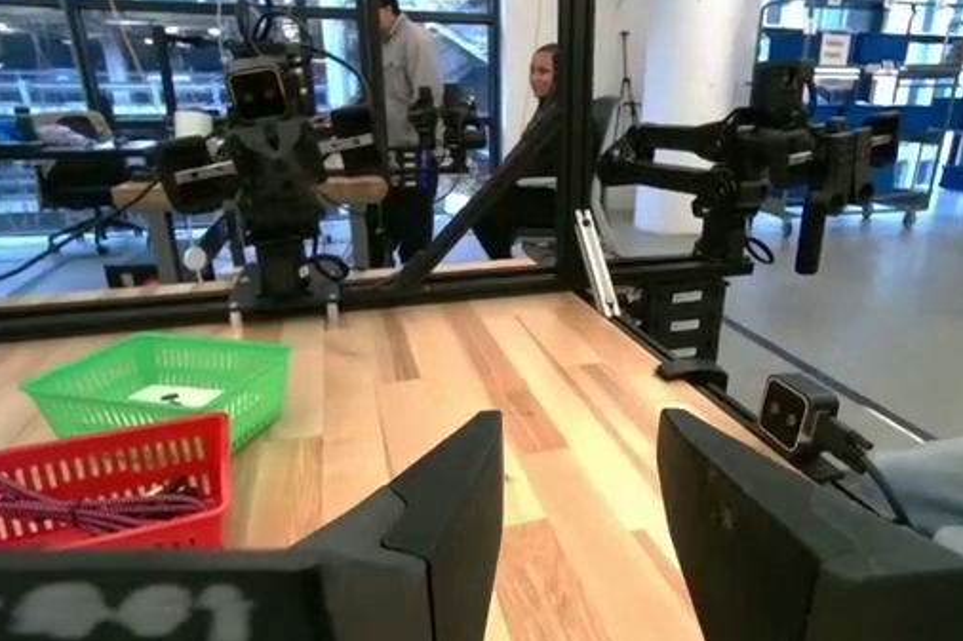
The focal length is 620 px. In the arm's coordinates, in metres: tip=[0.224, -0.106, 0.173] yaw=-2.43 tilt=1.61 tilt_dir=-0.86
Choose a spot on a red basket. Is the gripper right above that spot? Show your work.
Red basket: at (115, 465)
Going straight down, the gripper lands: below the image
Gap right in the image ≈ -0.256 m
Gap up in the image ≈ 0.222 m
Image right, in the arm's axes = (cos(yaw), sin(yaw)) = (cos(-2.43), sin(-2.43)) = (-0.757, -0.653)
Image up, in the arm's axes = (-sin(yaw), cos(yaw)) = (0.653, -0.757)
Move = gap right × image right + gap up × image up = -0.256 × (-0.757, -0.653) + 0.222 × (0.653, -0.757) = (0.339, -0.001) m
New position = tip + move = (0.224, -0.106) + (0.339, -0.001) = (0.563, -0.107) m
Length of the move = √(0.339² + (-0.001)²) = 0.339 m
Lined up (within 0.02 m)? 0.339 ≥ 0.02, so no
